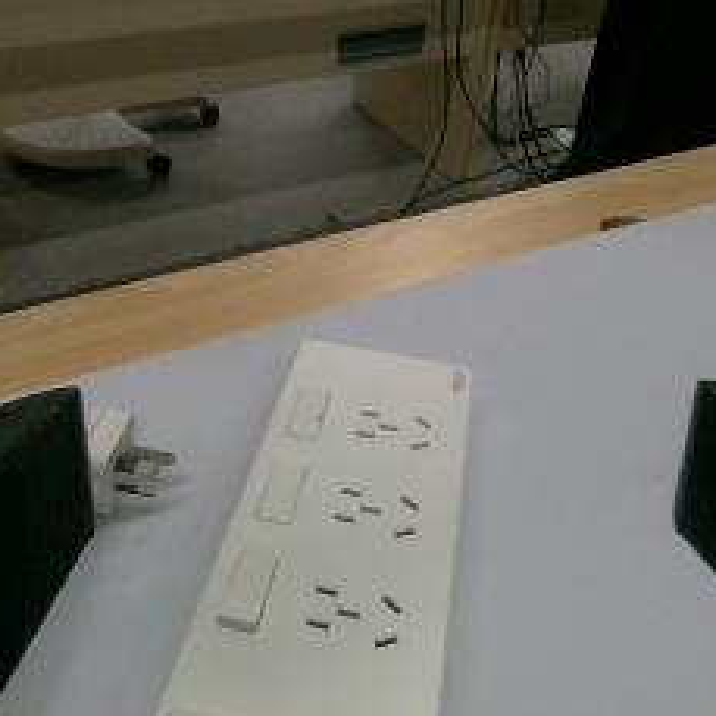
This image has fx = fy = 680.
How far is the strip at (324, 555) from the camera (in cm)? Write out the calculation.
Actual span ≈ 8.3 cm
Endpoints: (224, 544), (451, 570)
Span in the image = sqrt((451 - 224)^2 + (570 - 544)^2) = 228 px
Distance = focal length * actual span / span in the image = 680 * 8.3 / 228 = 24.8 cm
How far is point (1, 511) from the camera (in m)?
0.075
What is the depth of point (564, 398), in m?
0.346
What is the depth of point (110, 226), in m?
1.571
